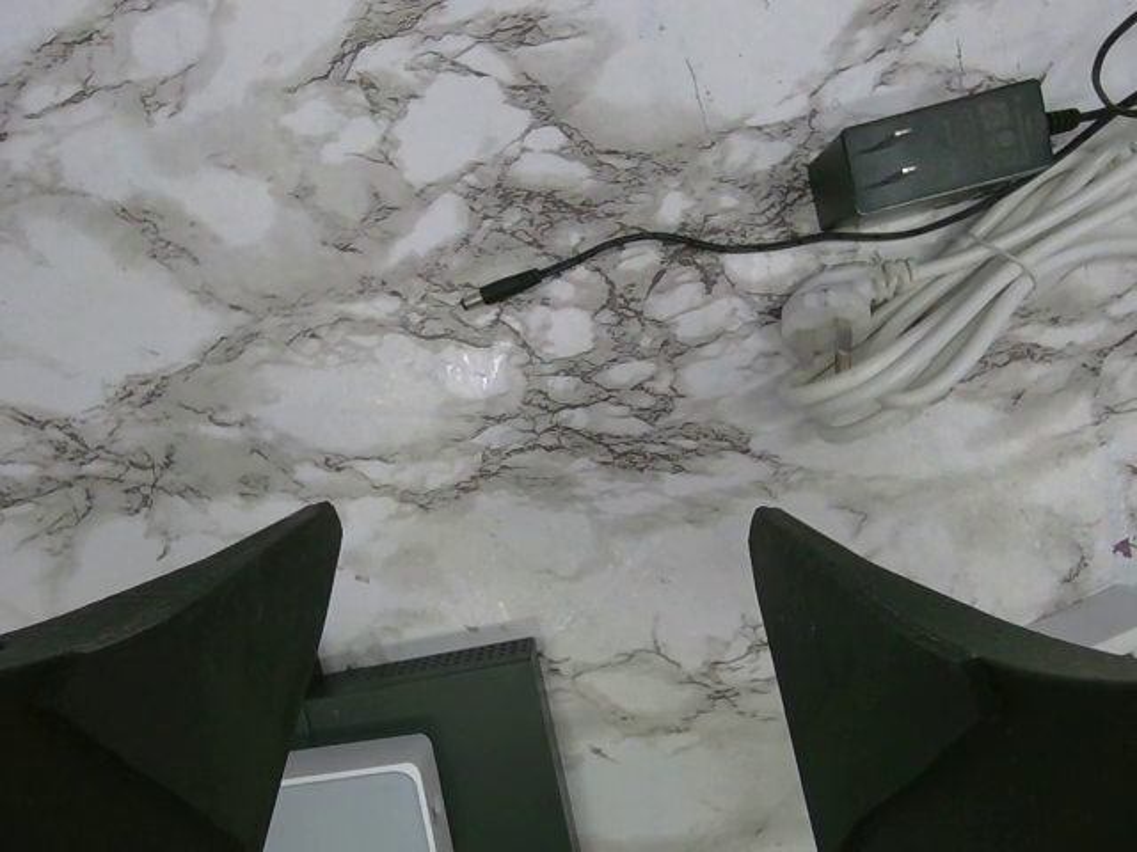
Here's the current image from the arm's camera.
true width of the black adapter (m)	0.034
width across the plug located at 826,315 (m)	0.034
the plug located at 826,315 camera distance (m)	0.272
